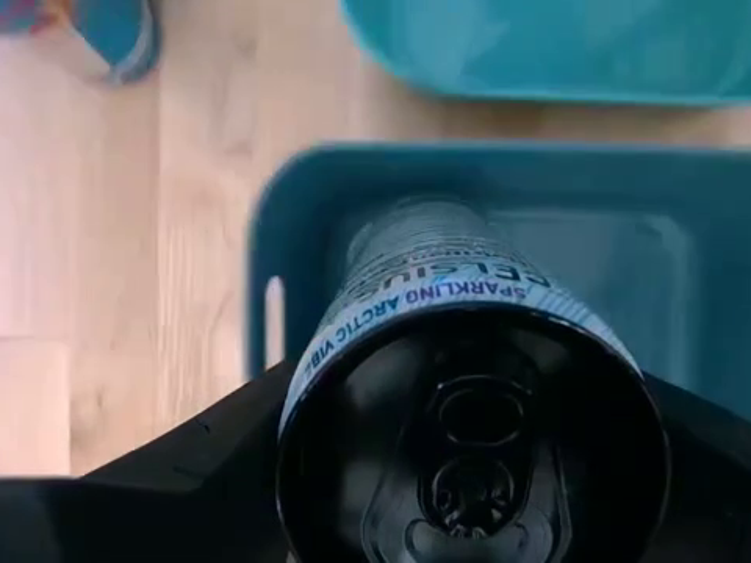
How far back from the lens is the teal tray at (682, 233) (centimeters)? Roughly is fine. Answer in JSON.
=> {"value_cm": 23}
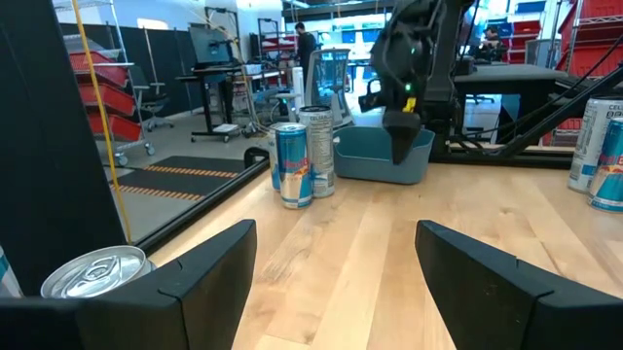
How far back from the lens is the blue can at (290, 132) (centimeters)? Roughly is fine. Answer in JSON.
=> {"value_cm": 53}
